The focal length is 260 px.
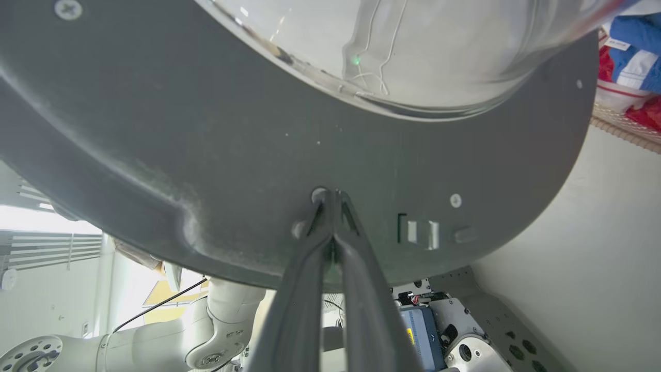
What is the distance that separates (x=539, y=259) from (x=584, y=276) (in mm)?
72

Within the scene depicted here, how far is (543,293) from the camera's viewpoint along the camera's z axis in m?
0.463

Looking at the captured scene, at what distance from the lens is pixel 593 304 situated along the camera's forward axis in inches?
15.56

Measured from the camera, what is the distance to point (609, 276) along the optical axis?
1.252 feet

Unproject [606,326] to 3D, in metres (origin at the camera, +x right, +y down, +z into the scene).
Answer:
(0.444, 0.229, 0.376)

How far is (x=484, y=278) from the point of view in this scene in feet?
1.825

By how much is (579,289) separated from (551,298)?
0.050 meters

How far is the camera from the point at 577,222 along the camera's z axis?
0.428 m

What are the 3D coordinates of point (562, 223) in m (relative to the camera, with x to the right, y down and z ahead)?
(0.425, 0.075, 0.447)

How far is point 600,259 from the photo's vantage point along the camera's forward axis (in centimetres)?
39.4

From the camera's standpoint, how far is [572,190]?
1.422 ft

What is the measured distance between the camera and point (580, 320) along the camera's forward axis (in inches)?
16.05

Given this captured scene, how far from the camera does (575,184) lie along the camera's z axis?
1.414 ft

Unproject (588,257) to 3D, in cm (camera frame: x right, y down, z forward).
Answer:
(43.9, 12.6, 40.9)
